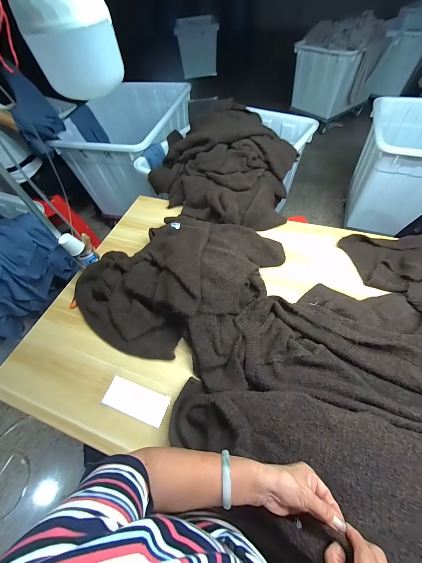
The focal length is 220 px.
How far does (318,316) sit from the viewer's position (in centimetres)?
67.4

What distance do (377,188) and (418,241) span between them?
685 millimetres

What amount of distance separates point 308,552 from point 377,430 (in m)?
0.24

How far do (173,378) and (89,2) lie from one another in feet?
2.46

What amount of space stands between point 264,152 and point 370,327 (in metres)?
0.84

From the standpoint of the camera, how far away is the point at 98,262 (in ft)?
2.85

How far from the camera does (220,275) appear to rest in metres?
0.66

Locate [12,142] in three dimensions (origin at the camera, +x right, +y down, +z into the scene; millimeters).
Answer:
(-1174, -824, 1317)

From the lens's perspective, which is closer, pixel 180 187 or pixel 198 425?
pixel 198 425

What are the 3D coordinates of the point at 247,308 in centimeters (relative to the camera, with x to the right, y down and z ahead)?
(11.4, 8.6, 70.5)

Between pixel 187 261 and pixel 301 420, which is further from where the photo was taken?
pixel 187 261

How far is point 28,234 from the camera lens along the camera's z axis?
98.2cm

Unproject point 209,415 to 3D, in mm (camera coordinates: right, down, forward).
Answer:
(-3, 317, 526)

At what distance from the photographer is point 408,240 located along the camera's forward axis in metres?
0.85

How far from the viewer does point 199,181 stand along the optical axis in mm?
1002

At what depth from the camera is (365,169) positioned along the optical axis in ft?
4.74

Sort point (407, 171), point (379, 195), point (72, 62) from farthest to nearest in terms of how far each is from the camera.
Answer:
point (379, 195), point (407, 171), point (72, 62)

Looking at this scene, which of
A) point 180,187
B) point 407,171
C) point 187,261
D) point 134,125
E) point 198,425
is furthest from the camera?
point 134,125

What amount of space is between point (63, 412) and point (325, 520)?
74.5 centimetres

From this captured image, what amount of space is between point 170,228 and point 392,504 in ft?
2.85

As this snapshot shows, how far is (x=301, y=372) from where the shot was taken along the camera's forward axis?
58.5 cm

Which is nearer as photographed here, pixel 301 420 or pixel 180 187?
pixel 301 420

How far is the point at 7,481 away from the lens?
3.622 feet
